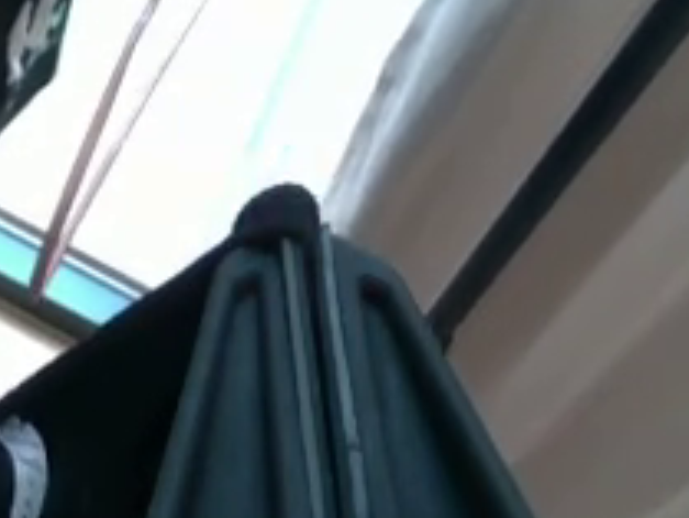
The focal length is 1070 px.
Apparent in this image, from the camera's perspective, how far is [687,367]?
0.871 metres

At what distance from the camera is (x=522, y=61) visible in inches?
26.50

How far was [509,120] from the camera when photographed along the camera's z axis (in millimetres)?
708

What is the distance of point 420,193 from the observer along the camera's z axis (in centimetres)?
77.7

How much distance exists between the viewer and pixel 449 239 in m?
0.803
